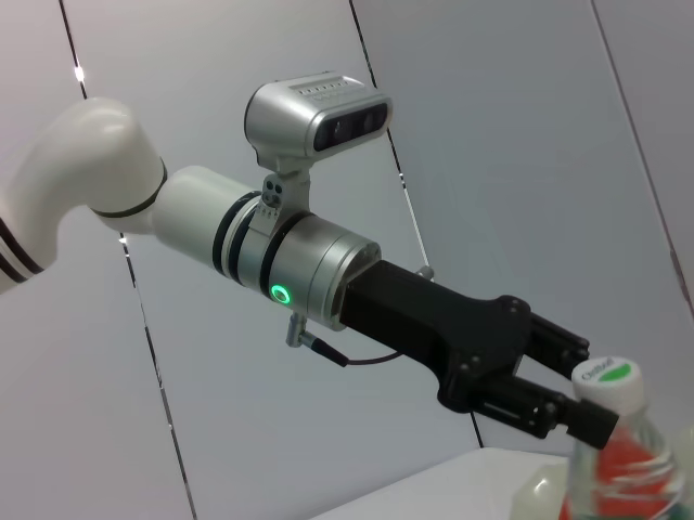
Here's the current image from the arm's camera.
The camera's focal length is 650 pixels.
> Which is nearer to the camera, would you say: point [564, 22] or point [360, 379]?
Point [564, 22] is in front.
